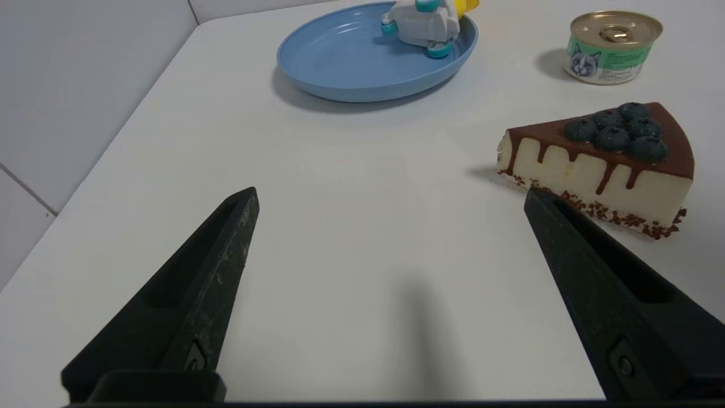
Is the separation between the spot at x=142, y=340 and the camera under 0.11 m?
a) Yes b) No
a

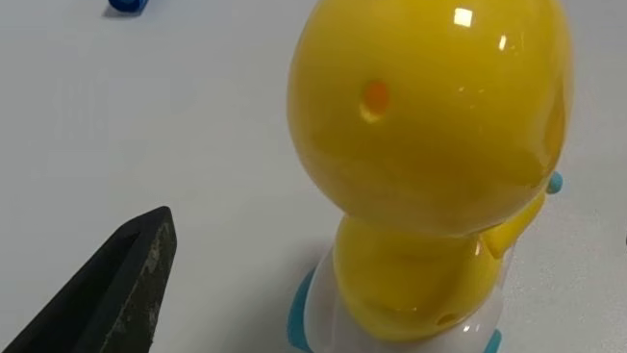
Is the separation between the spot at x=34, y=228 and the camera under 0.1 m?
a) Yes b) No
b

